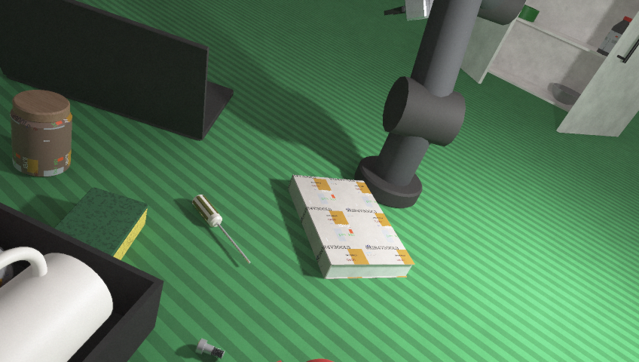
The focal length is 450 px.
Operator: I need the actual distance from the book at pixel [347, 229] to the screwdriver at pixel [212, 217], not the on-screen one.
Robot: 8.2 inches.
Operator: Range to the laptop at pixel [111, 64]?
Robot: 27.8 inches.
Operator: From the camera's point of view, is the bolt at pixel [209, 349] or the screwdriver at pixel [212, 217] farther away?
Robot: The screwdriver.
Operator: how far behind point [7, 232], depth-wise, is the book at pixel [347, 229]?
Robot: 8.8 inches.
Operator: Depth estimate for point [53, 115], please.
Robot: 22.8 inches.
